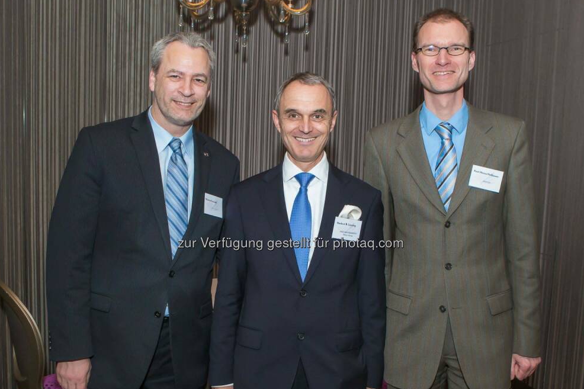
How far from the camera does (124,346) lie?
1.94 m

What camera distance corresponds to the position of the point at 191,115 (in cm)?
208

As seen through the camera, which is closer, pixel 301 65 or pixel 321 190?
pixel 321 190

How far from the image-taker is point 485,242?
76.1 inches

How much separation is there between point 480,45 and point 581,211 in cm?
162

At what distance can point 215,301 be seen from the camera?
1.87 metres

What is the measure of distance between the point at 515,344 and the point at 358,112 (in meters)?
2.84

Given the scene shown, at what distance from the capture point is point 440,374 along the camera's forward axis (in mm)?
1992

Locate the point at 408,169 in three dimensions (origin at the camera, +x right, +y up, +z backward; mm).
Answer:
(428, 93, -1999)

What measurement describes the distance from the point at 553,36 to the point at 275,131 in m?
2.10

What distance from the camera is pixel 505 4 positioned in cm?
380

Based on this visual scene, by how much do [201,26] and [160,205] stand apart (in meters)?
2.65

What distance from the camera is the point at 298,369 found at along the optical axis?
6.01ft

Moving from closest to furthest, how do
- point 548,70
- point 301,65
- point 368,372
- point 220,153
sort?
1. point 368,372
2. point 220,153
3. point 548,70
4. point 301,65

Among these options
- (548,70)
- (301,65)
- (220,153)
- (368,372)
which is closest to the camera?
(368,372)

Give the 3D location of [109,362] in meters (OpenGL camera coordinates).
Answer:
(-0.65, -0.60, -1.96)

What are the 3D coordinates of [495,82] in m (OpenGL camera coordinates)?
(1.45, 0.80, -3.90)

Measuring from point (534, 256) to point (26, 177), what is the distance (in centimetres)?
287

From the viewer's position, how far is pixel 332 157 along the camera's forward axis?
4.56 m

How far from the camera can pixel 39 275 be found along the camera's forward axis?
11.5 ft

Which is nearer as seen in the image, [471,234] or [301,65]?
[471,234]

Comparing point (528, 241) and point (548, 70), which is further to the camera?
point (548, 70)

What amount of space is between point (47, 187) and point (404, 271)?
99.8 inches
